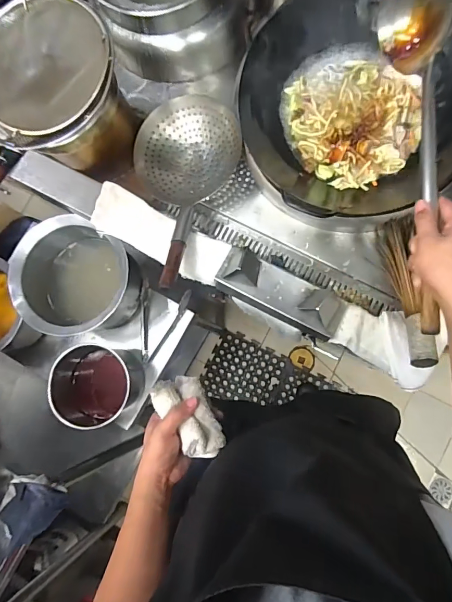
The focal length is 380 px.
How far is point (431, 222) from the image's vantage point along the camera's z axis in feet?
1.460

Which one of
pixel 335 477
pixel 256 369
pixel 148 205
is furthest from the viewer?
pixel 256 369

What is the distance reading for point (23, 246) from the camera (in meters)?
0.948

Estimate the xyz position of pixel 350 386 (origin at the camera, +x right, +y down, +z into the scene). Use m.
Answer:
(0.487, 0.332, 1.446)

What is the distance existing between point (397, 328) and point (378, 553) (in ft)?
1.816

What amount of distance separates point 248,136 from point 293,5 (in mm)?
232

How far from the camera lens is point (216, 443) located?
0.546 m

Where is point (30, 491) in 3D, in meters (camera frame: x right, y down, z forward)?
(-0.339, 0.337, 0.712)

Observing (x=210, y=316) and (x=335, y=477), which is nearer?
(x=335, y=477)

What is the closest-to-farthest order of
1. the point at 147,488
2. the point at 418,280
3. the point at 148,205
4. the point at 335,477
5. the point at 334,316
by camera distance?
the point at 335,477 → the point at 418,280 → the point at 147,488 → the point at 334,316 → the point at 148,205

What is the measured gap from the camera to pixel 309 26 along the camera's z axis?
713 mm

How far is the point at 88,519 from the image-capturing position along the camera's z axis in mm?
1374

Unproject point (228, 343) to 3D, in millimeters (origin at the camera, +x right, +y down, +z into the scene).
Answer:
(19, 170, 1535)

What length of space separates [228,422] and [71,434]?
0.623 m

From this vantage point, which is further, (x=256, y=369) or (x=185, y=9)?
(x=256, y=369)

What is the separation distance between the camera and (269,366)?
1499 millimetres

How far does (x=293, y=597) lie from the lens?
222mm

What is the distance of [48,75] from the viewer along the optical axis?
705 millimetres

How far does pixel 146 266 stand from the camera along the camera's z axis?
1.050 m

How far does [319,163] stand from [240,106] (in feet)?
0.583

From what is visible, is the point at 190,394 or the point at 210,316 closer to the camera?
the point at 190,394

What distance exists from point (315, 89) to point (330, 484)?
73.3 centimetres

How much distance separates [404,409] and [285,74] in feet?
3.995
